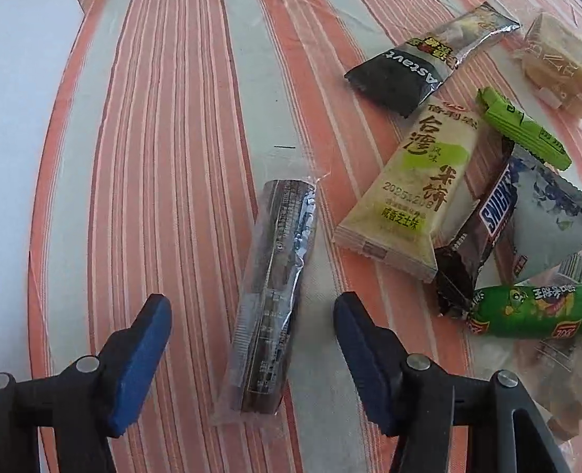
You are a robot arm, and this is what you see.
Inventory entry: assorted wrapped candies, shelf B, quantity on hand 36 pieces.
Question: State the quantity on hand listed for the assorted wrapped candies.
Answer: 36 pieces

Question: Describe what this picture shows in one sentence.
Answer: A dark stick-shaped item in clear wrapping lies on a red and pale striped surface between two black gripper fingers, with several other wrapped snacks or candies to the right.

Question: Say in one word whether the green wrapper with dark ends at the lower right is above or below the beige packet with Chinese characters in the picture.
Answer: Below

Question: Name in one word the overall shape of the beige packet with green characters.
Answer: Rectangular

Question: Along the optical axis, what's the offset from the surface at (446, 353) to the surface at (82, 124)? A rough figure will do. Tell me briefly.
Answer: It's 4 cm farther away.

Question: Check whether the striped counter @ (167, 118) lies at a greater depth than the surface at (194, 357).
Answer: yes

